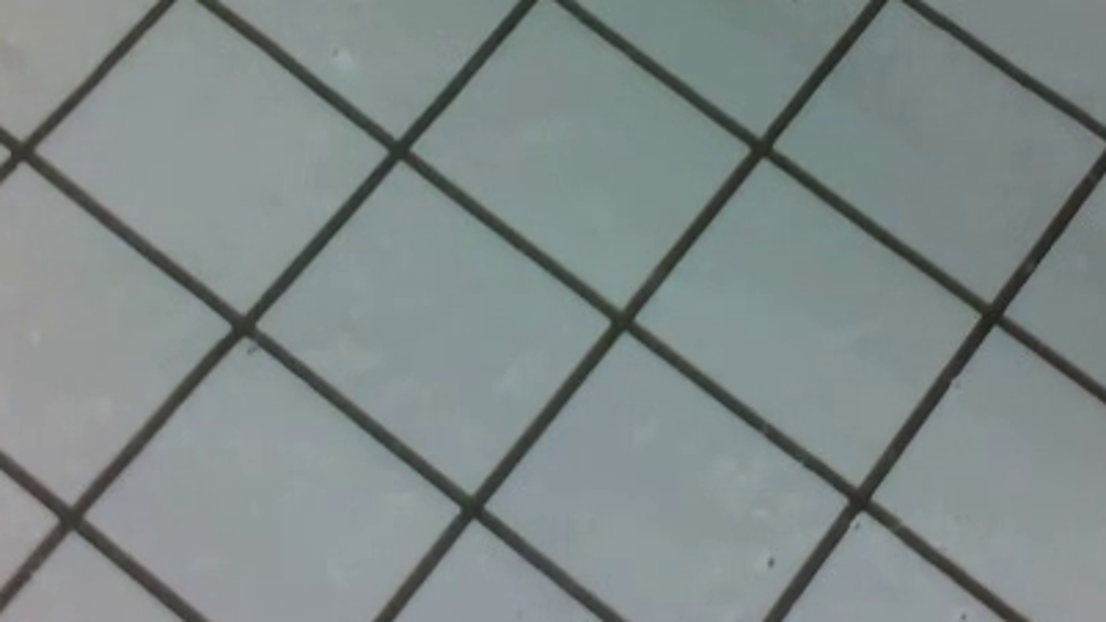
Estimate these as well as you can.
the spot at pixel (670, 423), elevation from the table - 0.000 metres
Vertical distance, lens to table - 0.258 metres
